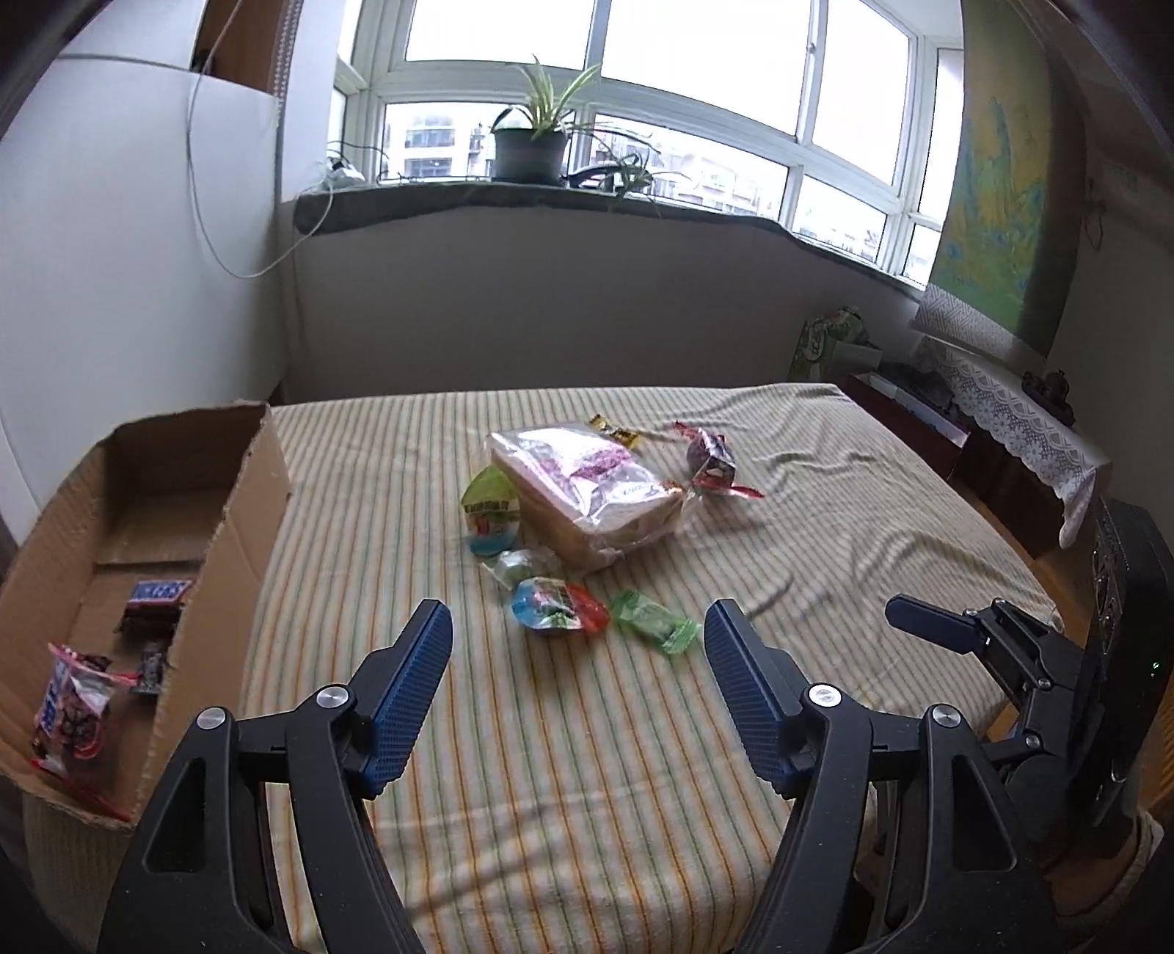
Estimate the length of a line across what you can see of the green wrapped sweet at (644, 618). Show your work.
Actual span ~ 4.9 cm
Edge pixels: (609, 600), (692, 644)
Span in the image = sqrt((692 - 609)**2 + (644 - 600)**2) = 94 px
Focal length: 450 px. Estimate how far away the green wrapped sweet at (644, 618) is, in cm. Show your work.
Depth = focal length * actual span / span in the image = 450 * 4.9 / 94 = 23.5 cm
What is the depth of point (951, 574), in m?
0.276
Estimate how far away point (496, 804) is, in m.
0.141
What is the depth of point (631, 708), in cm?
18.4
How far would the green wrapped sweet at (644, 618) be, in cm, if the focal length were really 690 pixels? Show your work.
Depth = focal length * actual span / span in the image = 690 * 4.9 / 94 = 36.0 cm
